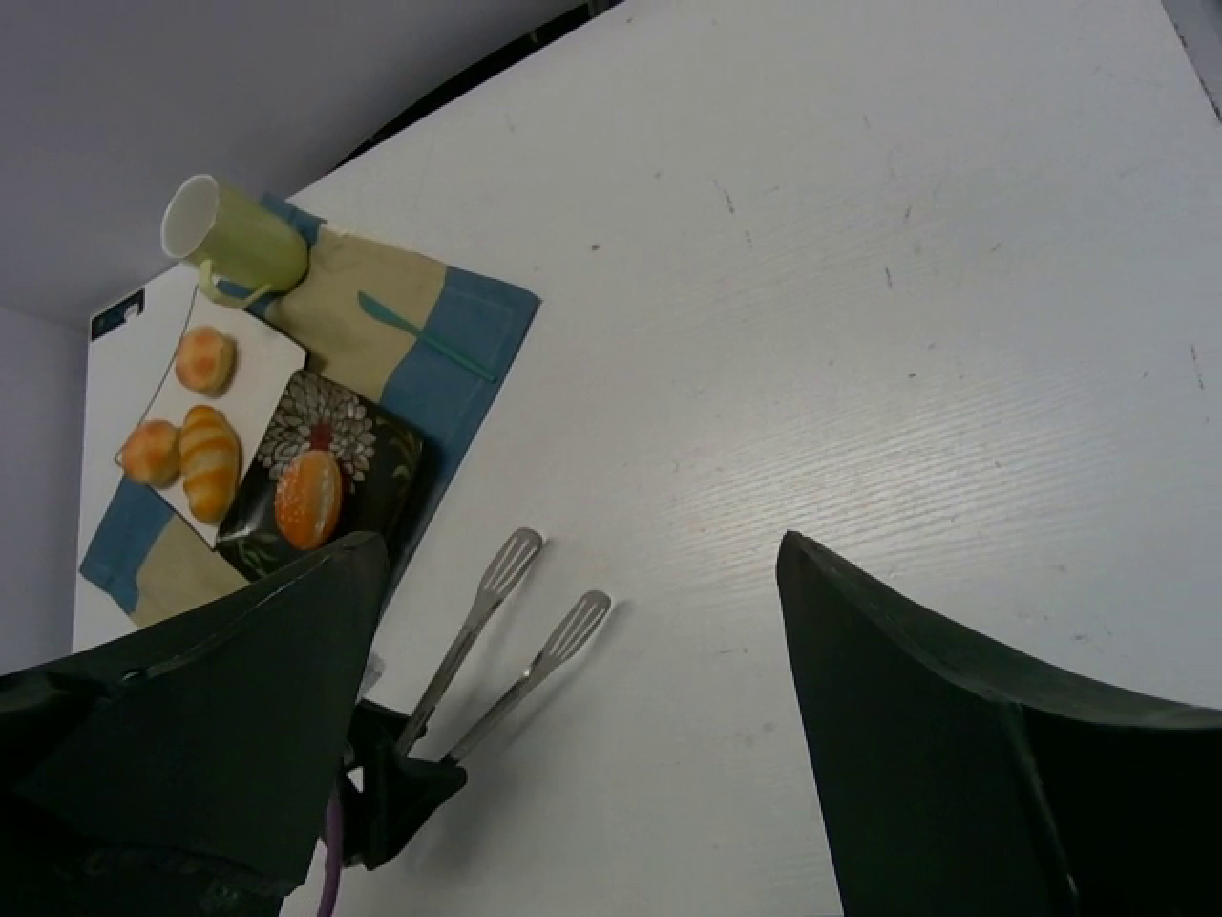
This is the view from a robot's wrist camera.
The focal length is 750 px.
Could you tell me whether the bread at pixel 210,440 would fit into a gap 30 mm wide?
A: No
B: Yes
Answer: A
Let me know the depth of the white plate at pixel 270,358.
A: 1590 mm
B: 334 mm
C: 729 mm
D: 153 mm
Answer: C
